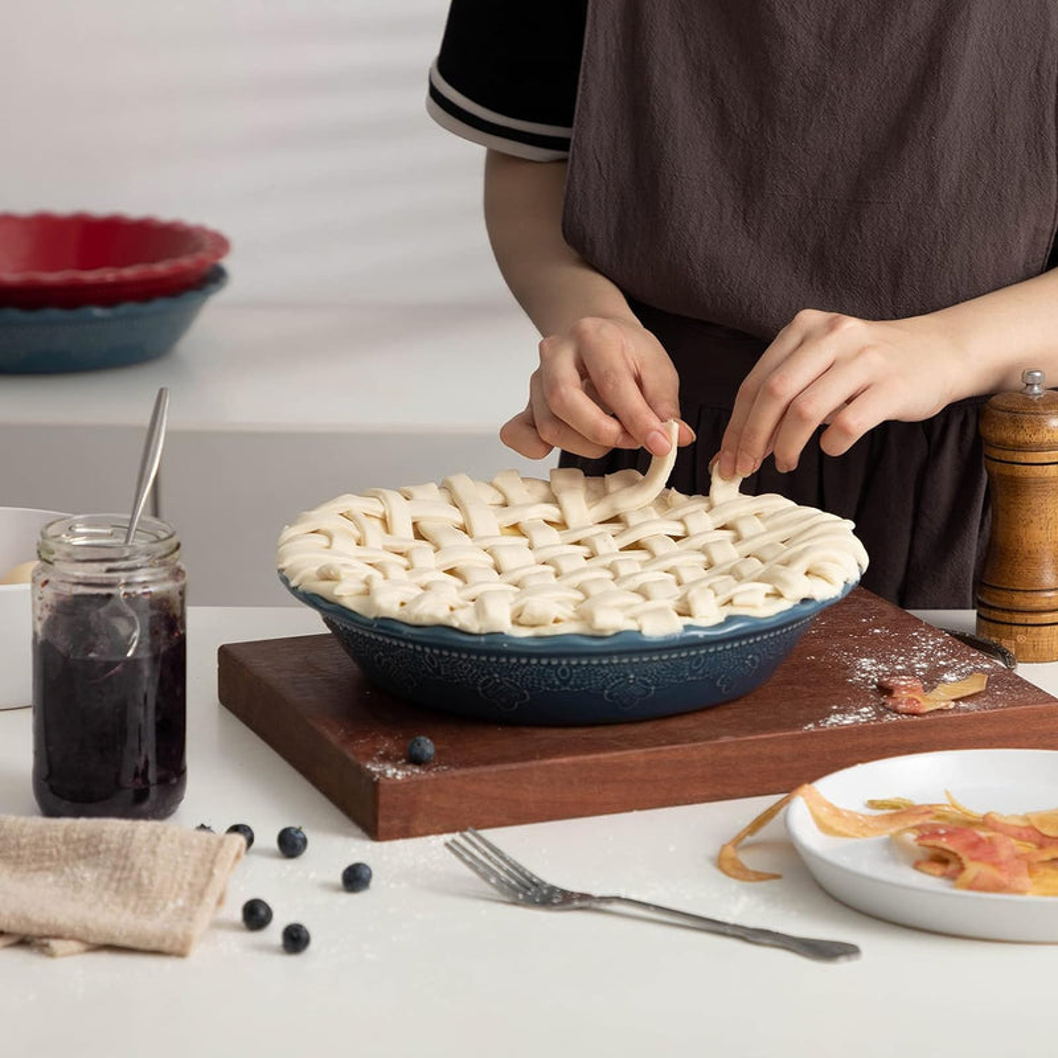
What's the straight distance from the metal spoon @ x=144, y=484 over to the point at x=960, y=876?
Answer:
0.39 meters
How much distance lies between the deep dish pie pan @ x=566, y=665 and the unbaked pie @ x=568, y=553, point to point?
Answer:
0.11 meters
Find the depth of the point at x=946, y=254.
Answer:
1.54 meters
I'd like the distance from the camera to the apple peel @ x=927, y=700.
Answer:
1.26 meters
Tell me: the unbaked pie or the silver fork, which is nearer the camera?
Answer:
the silver fork
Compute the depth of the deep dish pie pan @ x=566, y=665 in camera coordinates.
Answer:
1.19 meters
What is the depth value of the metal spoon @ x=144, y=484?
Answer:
1.17 meters
